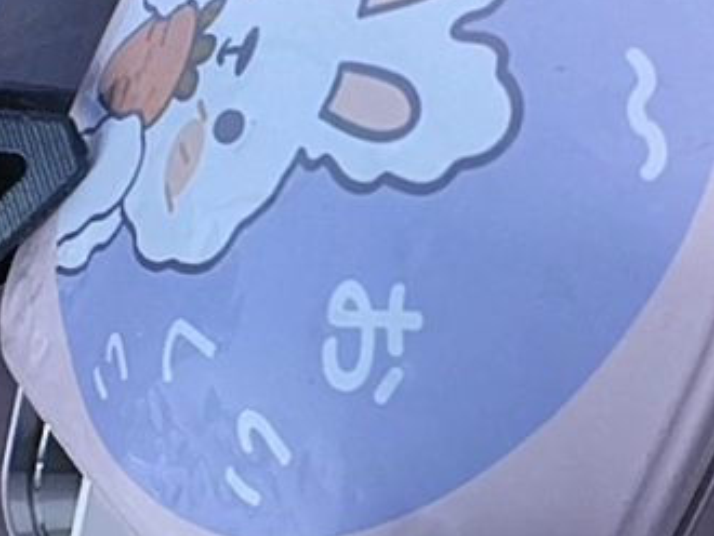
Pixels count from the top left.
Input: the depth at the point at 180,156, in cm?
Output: around 14.1 cm
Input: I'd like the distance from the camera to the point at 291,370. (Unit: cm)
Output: around 10.6 cm
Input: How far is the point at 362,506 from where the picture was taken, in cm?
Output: around 9.1 cm
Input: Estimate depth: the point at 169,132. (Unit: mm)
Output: around 147 mm
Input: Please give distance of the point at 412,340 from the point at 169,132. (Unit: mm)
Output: around 80 mm
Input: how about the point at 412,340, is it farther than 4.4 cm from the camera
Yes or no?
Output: yes
